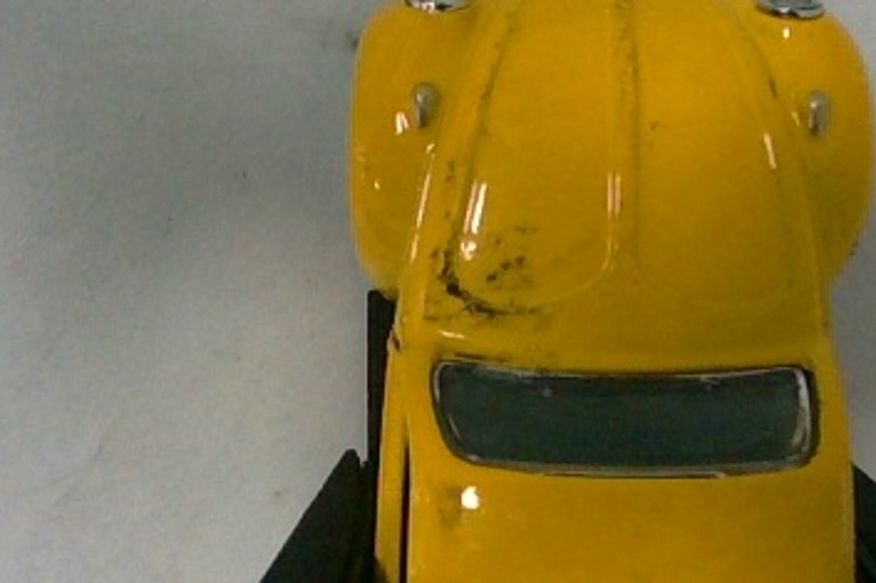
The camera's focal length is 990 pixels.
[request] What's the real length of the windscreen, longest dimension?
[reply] ~2.9 centimeters.
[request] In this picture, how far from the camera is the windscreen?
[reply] ~7.6 centimeters.
